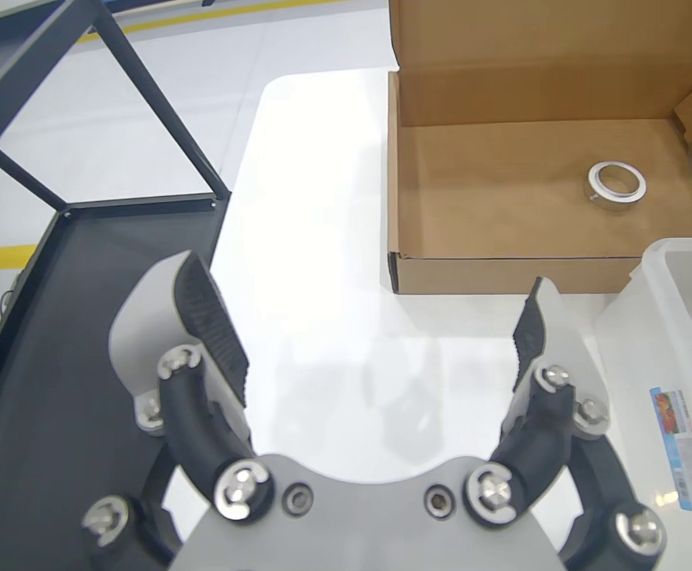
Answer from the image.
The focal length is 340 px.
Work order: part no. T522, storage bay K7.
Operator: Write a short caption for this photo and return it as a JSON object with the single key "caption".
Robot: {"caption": "A gripper reaches over a white table towards an open cardboard box holding a silver ring"}
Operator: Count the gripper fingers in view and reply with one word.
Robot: Two
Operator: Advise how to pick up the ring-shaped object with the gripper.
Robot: Lower the open fingers around its outer edge and close them gently, keeping clear of the cardboard walls.
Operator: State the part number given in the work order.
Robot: Part no. T522
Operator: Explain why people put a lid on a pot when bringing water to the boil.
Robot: A lid traps heat and steam, so the water boils sooner and uses less energy.
Operator: What's the depth of the table at (301, 173) in this frame?
Robot: 0.362 meters.
